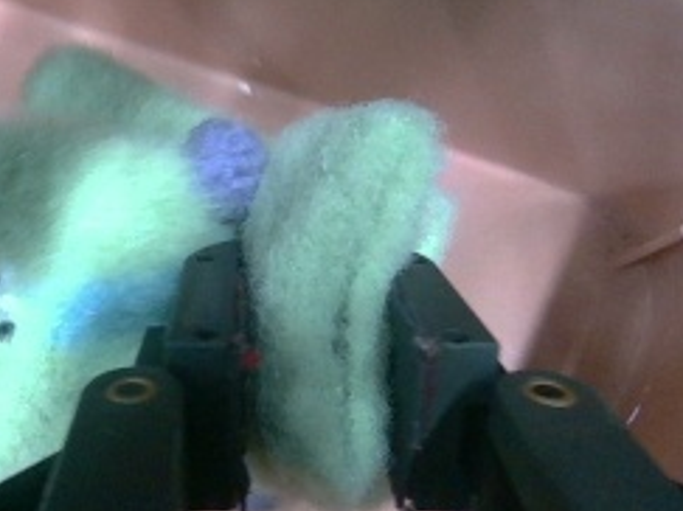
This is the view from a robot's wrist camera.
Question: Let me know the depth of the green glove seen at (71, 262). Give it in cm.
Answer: approx. 7.9cm

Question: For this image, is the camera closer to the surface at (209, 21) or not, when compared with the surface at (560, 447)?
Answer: nope

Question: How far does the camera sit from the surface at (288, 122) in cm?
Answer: approx. 16.3cm

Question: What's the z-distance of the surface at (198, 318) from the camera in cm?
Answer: approx. 7.6cm

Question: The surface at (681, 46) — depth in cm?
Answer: approx. 9.3cm

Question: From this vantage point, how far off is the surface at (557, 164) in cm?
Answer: approx. 14.2cm

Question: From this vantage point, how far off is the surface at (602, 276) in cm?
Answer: approx. 14.7cm

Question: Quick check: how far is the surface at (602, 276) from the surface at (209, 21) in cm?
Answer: approx. 11.0cm

